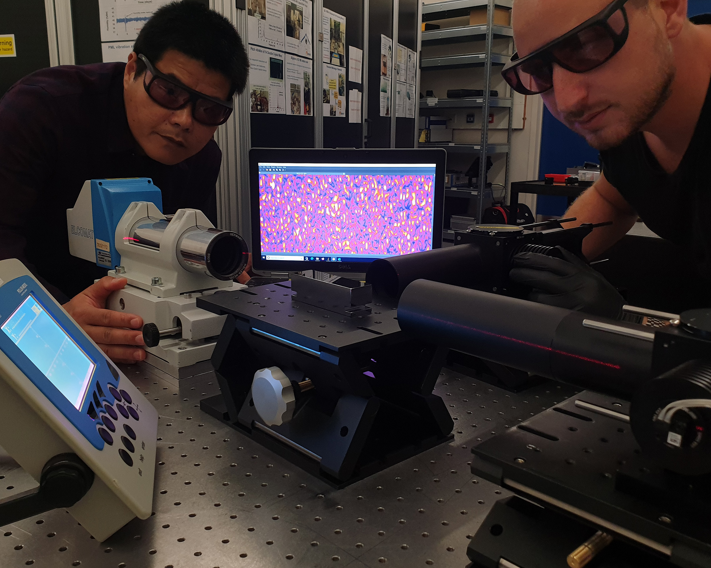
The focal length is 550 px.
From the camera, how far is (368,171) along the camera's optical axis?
1.52m

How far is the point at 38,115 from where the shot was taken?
1380 millimetres

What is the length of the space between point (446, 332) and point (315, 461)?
28cm

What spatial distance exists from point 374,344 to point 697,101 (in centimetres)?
76

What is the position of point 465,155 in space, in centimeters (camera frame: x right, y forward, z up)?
(116, 586, 136)

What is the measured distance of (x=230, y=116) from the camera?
6.80ft

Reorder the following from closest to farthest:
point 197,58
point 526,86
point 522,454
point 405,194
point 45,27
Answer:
point 522,454 < point 526,86 < point 197,58 < point 405,194 < point 45,27

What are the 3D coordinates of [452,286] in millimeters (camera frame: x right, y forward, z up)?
(105, 603, -2)

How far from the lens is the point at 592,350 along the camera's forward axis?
1.51ft

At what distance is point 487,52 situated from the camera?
4898 millimetres

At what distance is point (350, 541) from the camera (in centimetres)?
59

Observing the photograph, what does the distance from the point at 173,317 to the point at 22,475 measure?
0.41 metres

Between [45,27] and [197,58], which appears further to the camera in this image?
[45,27]

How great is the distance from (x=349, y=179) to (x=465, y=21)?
460 cm

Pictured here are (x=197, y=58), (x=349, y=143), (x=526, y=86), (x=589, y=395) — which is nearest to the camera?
(x=589, y=395)

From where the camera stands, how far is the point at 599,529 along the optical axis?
0.46 meters

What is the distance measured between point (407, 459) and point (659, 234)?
84 centimetres

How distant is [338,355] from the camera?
2.07ft

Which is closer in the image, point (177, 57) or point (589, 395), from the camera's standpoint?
point (589, 395)

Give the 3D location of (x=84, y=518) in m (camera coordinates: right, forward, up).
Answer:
(-0.28, 0.56, -0.24)

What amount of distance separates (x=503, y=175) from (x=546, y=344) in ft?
18.2

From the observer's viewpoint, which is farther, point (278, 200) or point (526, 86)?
point (278, 200)

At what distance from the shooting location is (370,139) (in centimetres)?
321
